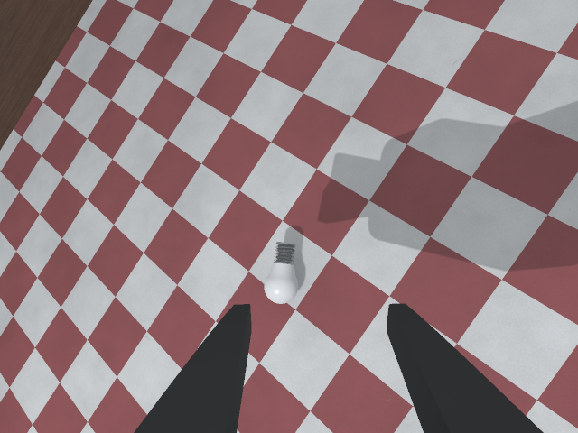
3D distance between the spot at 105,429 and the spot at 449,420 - 27.8 cm
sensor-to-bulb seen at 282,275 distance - 22.3 cm
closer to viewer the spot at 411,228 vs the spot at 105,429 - the spot at 411,228
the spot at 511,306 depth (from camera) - 19.4 cm
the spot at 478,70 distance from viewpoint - 22.3 cm
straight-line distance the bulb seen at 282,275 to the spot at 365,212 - 6.9 cm
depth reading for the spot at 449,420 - 9.9 cm
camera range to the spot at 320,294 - 23.3 cm
